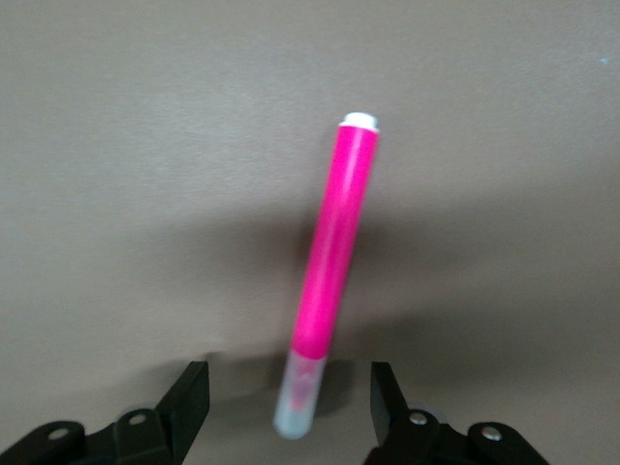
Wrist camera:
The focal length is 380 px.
longest dimension the pink marker
Measure in centimetres. Leave out the unit.

13.0

Grasp planning: width of the pink marker? Measure in centimetres. Leave out the unit.

1.5

Estimate how far from the lens the pink marker is. Measure in centimetres. Leave out the unit.

13.8

